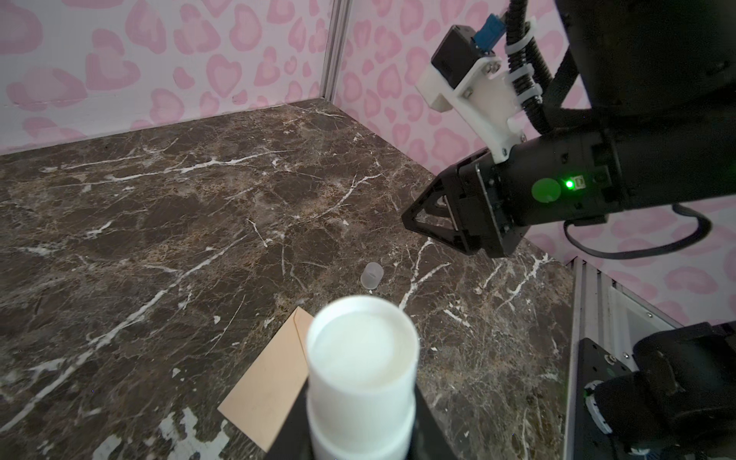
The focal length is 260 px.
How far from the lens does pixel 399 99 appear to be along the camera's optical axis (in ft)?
2.120

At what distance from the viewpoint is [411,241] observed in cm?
43.0

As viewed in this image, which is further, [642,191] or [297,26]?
[297,26]

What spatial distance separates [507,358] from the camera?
33.6cm

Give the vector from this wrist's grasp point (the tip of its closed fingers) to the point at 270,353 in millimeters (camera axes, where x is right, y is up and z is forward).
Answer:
(-88, -67, 167)

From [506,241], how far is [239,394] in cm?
25.2

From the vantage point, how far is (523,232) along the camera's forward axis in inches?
7.48

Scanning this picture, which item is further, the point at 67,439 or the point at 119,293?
the point at 119,293

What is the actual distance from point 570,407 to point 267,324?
375 mm

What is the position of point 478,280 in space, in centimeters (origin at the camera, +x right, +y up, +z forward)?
(19.3, -7.8, 41.3)

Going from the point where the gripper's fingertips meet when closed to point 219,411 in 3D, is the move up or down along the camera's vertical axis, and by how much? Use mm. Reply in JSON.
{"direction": "down", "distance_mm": 96}

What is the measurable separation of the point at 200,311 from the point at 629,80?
353 millimetres

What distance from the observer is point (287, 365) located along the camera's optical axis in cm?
25.8

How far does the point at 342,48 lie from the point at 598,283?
0.760 m

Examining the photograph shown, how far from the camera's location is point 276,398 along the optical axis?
238 millimetres

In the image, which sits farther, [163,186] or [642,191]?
[163,186]

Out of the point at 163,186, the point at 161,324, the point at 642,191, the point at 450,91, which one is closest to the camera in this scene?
the point at 642,191

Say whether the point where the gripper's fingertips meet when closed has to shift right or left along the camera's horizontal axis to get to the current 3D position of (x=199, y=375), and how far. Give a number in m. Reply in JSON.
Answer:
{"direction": "left", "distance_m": 0.144}

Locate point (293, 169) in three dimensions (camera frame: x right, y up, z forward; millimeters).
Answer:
(-117, 100, 465)

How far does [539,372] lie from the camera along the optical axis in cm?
33.7

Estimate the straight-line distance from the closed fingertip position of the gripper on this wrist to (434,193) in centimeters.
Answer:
15.3

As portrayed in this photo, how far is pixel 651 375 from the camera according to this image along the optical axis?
0.847 feet

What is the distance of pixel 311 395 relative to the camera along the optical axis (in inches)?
2.21

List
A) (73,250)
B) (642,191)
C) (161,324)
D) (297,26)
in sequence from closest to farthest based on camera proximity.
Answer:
(642,191), (161,324), (73,250), (297,26)

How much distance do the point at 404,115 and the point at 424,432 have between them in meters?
0.681

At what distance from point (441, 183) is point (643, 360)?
29.3cm

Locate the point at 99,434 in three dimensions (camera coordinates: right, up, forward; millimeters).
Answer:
(-196, -145, 194)
